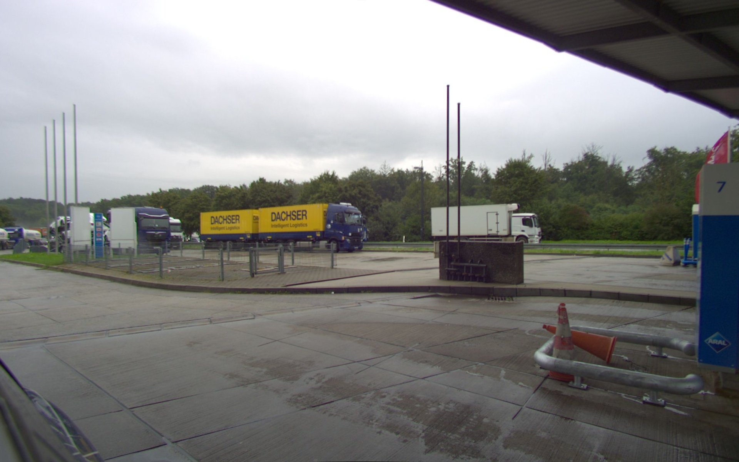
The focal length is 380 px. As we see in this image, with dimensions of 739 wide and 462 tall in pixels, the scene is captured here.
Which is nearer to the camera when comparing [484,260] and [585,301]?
[585,301]

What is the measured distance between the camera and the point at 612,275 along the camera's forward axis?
42.4 feet

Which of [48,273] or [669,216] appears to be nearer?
[48,273]

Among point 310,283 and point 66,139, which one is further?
point 66,139

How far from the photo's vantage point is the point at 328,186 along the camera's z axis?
55595mm

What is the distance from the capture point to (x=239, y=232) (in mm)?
37178

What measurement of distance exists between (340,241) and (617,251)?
19.0 m

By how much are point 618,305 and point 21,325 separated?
1093 centimetres

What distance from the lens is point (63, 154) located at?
87.4 ft

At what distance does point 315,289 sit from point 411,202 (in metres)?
42.2

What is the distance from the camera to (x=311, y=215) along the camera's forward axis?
32.2 metres

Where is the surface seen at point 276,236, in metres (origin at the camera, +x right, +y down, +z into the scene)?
(-7.84, 0.56, 34.52)

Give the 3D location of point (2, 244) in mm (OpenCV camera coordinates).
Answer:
(-56049, 2255, 59632)

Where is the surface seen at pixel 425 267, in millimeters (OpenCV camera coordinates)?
(2727, 1625, 17123)

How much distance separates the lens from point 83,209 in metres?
21.5

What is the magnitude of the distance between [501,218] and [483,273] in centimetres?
2738

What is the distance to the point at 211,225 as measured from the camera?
39.6 m

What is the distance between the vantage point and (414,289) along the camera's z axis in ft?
31.2

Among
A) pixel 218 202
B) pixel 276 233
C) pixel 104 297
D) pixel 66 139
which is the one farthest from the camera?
pixel 218 202

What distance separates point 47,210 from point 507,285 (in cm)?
3500

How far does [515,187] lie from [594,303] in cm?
3705

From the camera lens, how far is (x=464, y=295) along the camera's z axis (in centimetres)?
922

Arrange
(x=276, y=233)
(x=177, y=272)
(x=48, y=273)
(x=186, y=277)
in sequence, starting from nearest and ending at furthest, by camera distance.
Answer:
(x=186, y=277)
(x=177, y=272)
(x=48, y=273)
(x=276, y=233)
